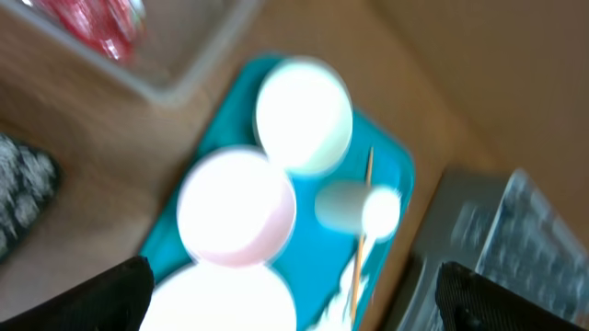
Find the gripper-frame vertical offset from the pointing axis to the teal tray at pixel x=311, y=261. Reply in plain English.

You'd move 20.9 cm down.

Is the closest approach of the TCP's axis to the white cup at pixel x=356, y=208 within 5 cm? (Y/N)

N

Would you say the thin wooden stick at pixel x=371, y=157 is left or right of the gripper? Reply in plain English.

Should be right.

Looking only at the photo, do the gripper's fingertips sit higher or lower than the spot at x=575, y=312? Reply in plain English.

In the photo, the gripper's fingertips appear higher than the spot at x=575, y=312.

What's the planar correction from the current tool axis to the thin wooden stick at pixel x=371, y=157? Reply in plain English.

Go 10.7 cm right and 10.4 cm down.

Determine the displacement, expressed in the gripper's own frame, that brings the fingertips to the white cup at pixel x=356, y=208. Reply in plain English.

Move 6.7 cm right, 11.3 cm down and 20.3 cm forward.

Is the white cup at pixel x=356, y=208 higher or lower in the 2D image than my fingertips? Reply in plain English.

The white cup at pixel x=356, y=208 is higher in the 2D image.

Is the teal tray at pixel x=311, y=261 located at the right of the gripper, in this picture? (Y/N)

Y

